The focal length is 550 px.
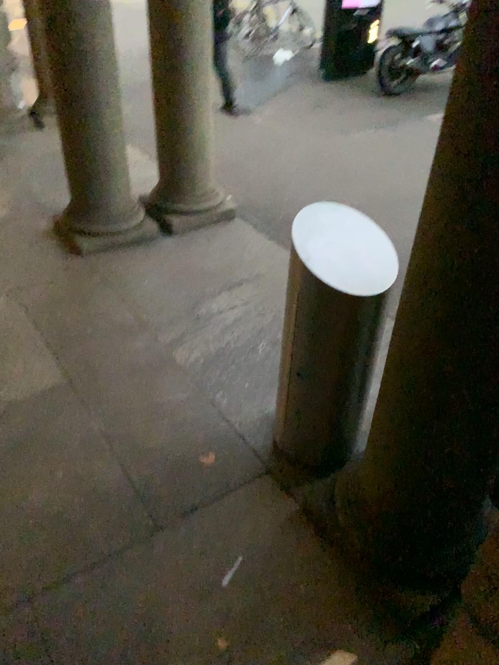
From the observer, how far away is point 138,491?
87.0 inches

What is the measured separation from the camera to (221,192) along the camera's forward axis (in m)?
4.52

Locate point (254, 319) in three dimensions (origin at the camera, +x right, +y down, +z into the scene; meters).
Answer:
(0.04, -0.03, 3.22)

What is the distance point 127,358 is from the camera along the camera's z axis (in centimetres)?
288

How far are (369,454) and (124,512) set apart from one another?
965 millimetres

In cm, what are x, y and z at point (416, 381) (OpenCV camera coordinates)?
(47, 16, 154)

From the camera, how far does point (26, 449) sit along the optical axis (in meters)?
2.37

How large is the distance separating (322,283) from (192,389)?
3.72ft

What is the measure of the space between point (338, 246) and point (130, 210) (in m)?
2.37

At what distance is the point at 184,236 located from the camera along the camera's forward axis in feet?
13.3

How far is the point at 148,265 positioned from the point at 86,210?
1.97 ft

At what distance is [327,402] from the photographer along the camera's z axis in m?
2.12

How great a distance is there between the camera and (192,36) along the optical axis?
11.6ft

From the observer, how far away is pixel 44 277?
3.50m

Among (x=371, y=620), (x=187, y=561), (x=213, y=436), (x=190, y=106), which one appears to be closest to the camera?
(x=371, y=620)

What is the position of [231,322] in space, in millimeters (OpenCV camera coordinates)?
(-99, -19, 3188)

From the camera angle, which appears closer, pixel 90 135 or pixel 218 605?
pixel 218 605

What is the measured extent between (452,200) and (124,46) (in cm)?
281

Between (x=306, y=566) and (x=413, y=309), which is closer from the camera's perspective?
(x=413, y=309)

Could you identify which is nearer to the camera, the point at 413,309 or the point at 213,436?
the point at 413,309

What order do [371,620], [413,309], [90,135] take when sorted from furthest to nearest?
[90,135] > [371,620] > [413,309]

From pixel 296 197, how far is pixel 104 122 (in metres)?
1.82

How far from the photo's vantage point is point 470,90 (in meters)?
1.09
